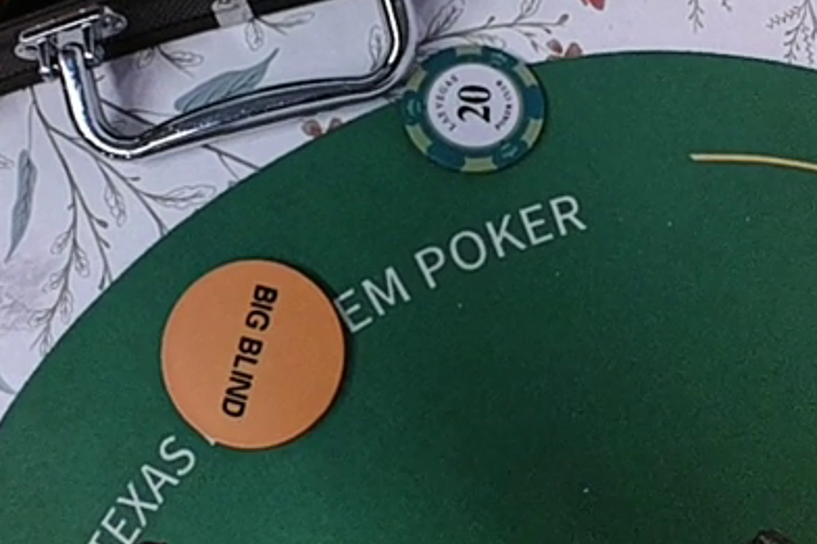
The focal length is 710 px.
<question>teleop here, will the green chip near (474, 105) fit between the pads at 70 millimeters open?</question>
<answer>yes</answer>
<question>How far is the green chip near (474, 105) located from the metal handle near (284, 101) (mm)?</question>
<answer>About 53 millimeters, straight-line.</answer>
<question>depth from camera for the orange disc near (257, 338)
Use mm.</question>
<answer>Looks like 175 millimeters.</answer>
